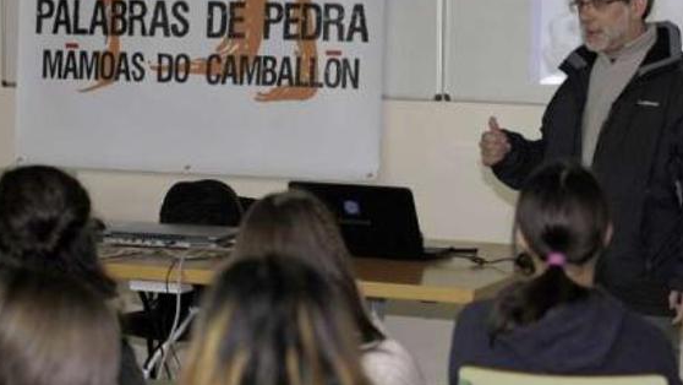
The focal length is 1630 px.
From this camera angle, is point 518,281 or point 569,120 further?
point 569,120

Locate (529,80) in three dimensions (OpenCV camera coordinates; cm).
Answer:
(71, -42, 609)

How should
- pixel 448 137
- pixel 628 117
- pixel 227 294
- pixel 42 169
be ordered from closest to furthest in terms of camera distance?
pixel 227 294 → pixel 42 169 → pixel 628 117 → pixel 448 137

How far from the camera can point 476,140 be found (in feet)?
20.5

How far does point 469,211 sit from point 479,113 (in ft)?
1.26

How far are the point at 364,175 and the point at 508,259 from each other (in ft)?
5.52

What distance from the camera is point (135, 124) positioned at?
6.77 m

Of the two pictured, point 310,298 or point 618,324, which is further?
point 618,324

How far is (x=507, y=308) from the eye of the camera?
309 centimetres

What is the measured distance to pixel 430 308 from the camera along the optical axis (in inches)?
253

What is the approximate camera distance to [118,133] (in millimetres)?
6793

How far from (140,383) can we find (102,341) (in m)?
1.44

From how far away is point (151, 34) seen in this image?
6684 millimetres

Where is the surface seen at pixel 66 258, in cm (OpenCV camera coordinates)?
(-59, 14, 353)

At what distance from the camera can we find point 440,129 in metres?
6.29

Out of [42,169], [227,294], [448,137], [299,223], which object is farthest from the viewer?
[448,137]

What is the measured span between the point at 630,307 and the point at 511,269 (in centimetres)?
45

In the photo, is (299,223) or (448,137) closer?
(299,223)

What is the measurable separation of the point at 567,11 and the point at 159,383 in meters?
2.48

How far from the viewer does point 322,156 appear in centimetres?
643

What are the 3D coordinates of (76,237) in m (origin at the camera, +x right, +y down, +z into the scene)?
(-0.58, 0.10, 3.56)

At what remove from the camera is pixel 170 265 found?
452cm

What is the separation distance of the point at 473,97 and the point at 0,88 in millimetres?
2177
